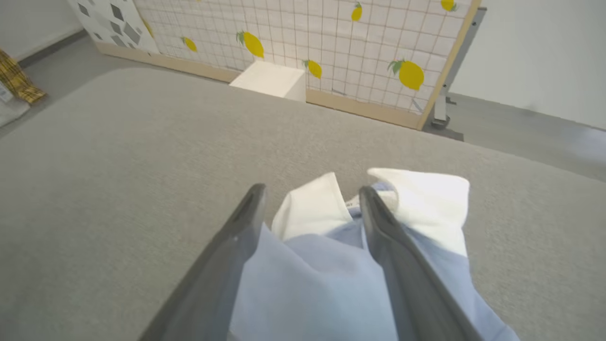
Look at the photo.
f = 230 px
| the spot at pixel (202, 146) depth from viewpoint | 33.5 centimetres |
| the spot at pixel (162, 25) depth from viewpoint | 100.9 centimetres |
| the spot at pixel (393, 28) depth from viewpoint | 67.6 centimetres |
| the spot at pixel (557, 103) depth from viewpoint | 78.0 centimetres |
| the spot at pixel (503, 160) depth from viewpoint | 32.7 centimetres |
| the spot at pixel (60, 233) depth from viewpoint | 25.8 centimetres |
